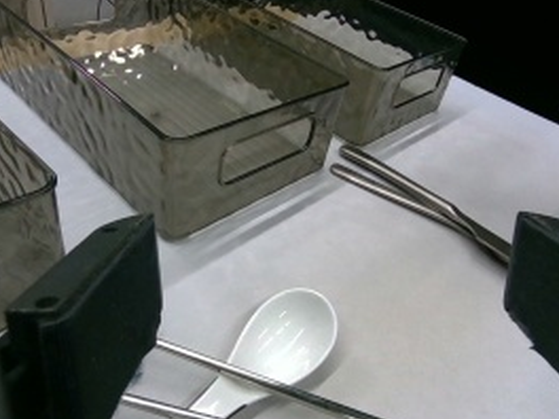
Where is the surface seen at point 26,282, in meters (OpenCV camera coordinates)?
(-0.117, 0.034, 0.217)

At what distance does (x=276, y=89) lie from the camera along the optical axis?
0.375 metres

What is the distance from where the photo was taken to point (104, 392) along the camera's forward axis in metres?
0.074

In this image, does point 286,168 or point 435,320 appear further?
point 286,168

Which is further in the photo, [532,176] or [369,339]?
[532,176]

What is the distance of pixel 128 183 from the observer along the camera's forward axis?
0.956ft

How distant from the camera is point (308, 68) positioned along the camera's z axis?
1.131ft

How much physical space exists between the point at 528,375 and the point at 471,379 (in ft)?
0.120

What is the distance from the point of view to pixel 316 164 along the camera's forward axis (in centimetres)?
36.0

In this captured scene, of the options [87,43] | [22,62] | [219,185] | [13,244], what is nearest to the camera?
[13,244]

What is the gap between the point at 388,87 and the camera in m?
0.371

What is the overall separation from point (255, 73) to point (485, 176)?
0.223m

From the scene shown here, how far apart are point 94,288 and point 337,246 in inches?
9.72

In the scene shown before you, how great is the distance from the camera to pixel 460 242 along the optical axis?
1.085ft

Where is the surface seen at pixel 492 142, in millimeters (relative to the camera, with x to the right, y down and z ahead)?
(215, -67, 453)

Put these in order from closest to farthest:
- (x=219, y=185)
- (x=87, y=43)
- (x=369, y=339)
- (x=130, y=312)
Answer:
(x=130, y=312) < (x=369, y=339) < (x=219, y=185) < (x=87, y=43)

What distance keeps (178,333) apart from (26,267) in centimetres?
7.8

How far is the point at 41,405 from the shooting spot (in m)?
0.067

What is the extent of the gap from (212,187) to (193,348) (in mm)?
95

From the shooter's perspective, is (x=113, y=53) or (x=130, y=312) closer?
(x=130, y=312)

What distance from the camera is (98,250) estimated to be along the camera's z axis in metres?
0.080

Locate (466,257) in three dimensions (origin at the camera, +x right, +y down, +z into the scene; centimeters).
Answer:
(13.3, 3.4, 32.0)

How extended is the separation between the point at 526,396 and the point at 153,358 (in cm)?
19.7
